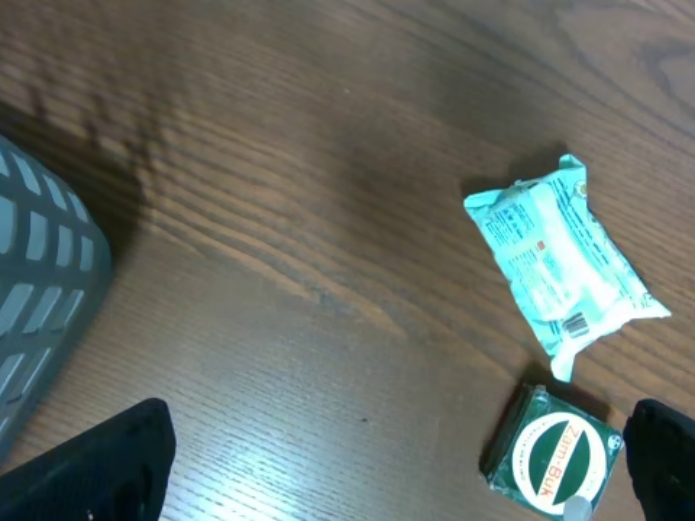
Q: From where this photo was taken, how far away is the point at (335, 251) (cm)? No need to be exact.
A: Around 30 centimeters
Q: From the point at (149, 297), how far is the point at (335, 251) (cm)? No need to be exact.
A: Around 11 centimeters
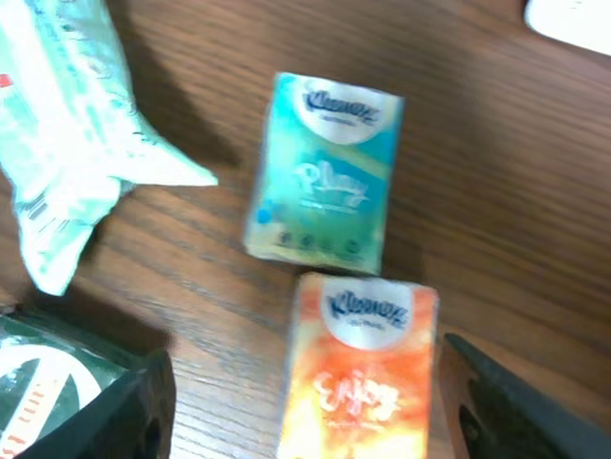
Q: From where this photo was taken, how far away is the point at (313, 121) (cm)? No need to be exact.
A: Around 16 centimeters
Q: From the point at (239, 293), how far is the point at (209, 69) (cm)? No need to be exact.
A: Around 10 centimeters
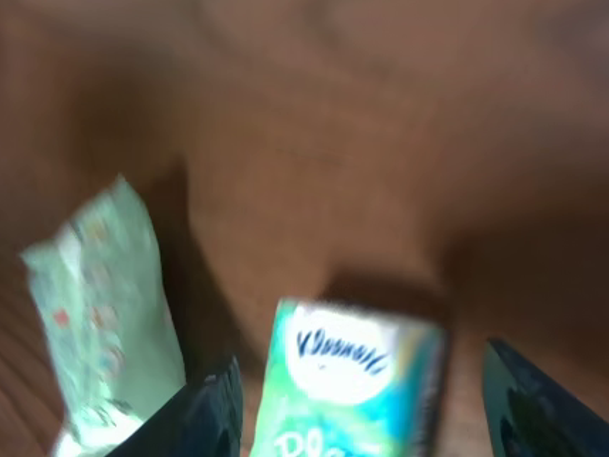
Q: From where this photo was taken, how far away is the point at (162, 233) (cm)? No need to be exact.
A: Around 23 centimeters
Q: From the point at (162, 233), how far is the point at (368, 300) (cm)? No need to be exact.
A: Around 11 centimeters
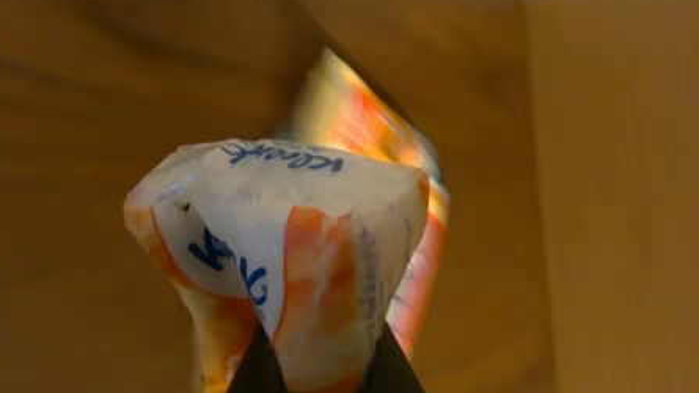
Q: From where this photo was taken, how far away is the point at (663, 363) (cm)? No need to be exact.
A: Around 43 centimeters
Q: From the point at (252, 41), how far is the point at (666, 338) (cm)? No need to be exact.
A: Around 40 centimeters
